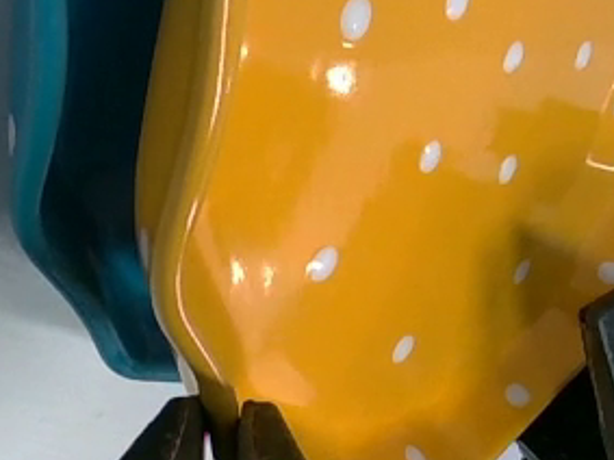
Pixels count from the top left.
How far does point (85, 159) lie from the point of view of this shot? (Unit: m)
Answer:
0.147 metres
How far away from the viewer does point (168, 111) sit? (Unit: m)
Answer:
0.121 metres
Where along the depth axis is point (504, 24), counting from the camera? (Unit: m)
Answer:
0.187 metres
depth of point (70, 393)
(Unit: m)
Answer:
0.205 metres
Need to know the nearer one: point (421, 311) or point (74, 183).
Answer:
point (74, 183)
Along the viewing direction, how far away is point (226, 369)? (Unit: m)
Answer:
0.145 metres
